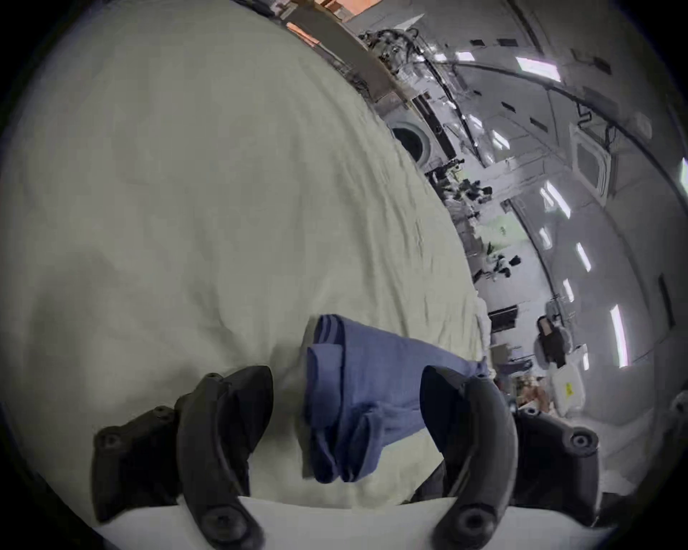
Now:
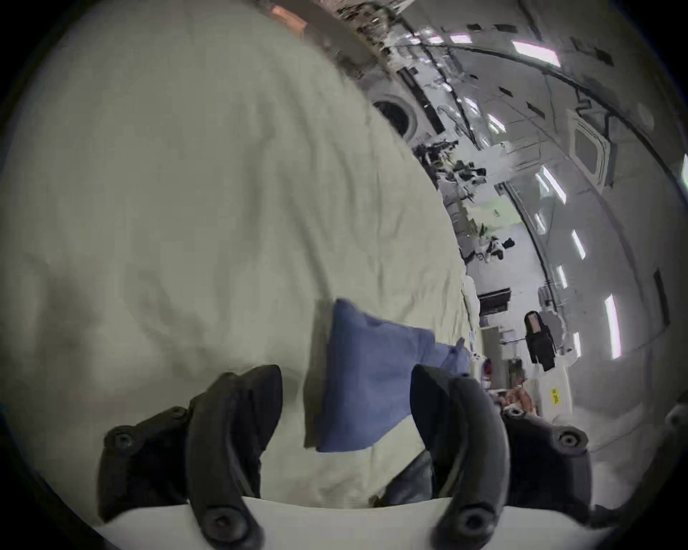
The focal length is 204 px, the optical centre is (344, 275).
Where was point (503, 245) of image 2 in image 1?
[510, 263]
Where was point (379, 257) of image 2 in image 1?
[423, 294]
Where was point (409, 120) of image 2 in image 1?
[423, 146]
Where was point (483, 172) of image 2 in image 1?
[489, 190]
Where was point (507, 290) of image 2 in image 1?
[515, 307]
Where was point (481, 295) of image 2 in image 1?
[490, 313]
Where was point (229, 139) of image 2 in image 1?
[339, 211]
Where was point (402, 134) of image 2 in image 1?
[416, 160]
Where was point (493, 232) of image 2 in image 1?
[500, 250]
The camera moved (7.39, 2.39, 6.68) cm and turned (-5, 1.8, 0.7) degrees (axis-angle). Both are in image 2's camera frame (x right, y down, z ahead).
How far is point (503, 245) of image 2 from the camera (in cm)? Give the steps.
In image 1: (510, 263)
Lens distortion: too large to triangulate
Depth ≈ 339.9 cm
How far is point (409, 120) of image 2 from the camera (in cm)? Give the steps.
In image 1: (423, 146)
Lens distortion: too large to triangulate
Depth ≈ 111.5 cm
